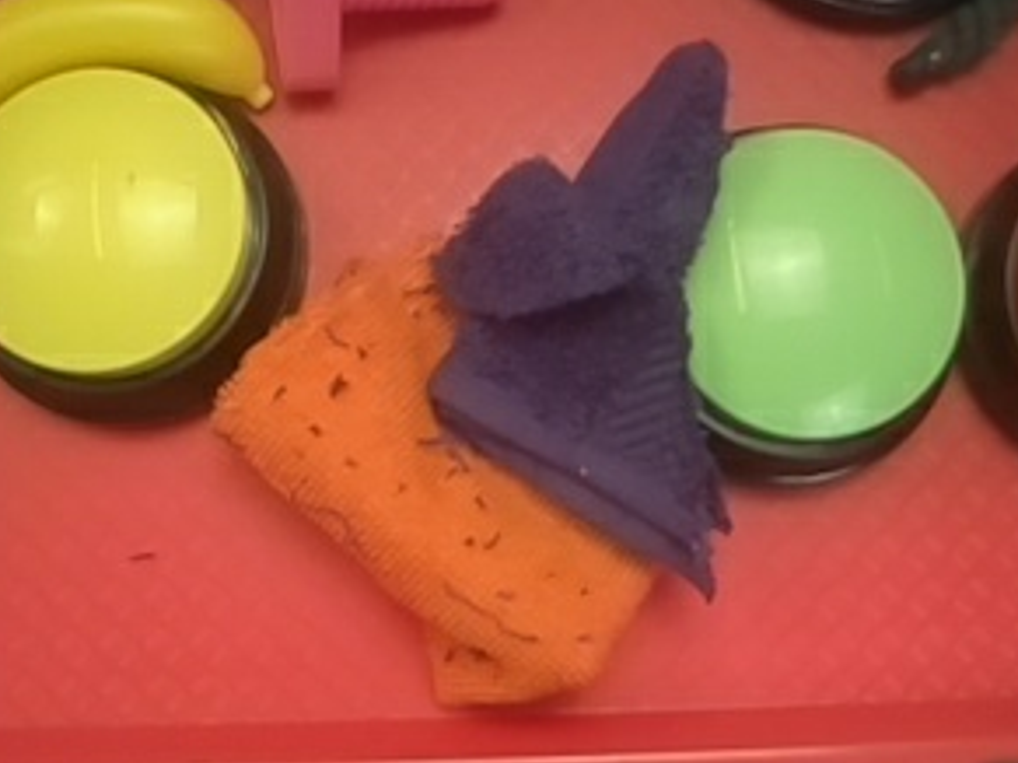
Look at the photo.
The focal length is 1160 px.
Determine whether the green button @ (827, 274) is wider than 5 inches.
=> no
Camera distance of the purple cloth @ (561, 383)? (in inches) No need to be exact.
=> 10
